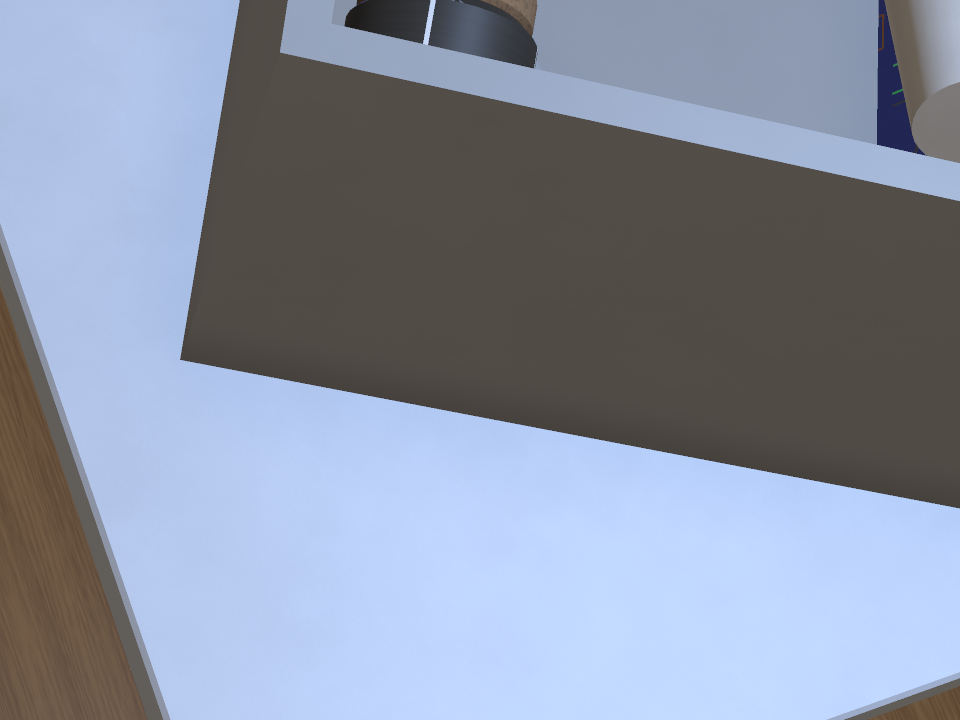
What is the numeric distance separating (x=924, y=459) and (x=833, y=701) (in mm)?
100

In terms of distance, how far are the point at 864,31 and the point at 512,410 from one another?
264mm

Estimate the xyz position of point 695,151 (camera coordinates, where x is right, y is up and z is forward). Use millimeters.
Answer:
(66, 64, 678)

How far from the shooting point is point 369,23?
2.590 feet

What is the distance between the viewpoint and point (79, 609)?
5.750ft

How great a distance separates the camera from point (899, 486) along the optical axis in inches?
34.99

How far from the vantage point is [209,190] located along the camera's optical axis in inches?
34.13

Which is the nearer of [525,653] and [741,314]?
[741,314]

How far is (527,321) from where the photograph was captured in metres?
0.79

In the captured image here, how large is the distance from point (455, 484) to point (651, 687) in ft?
0.35

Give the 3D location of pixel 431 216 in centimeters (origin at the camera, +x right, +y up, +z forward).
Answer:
(-1.6, 4.7, 72.8)

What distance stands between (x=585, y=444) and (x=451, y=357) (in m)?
0.08

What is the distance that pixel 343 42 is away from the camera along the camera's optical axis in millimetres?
657

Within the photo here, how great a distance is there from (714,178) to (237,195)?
0.16m

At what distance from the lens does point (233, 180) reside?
741mm

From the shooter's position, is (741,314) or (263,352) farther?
(263,352)

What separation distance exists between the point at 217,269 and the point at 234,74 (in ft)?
0.36

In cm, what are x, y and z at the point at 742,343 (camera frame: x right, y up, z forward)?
(9.3, 0.6, 79.0)

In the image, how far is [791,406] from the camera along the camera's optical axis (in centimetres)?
83.2

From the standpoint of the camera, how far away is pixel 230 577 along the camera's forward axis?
2.666 feet
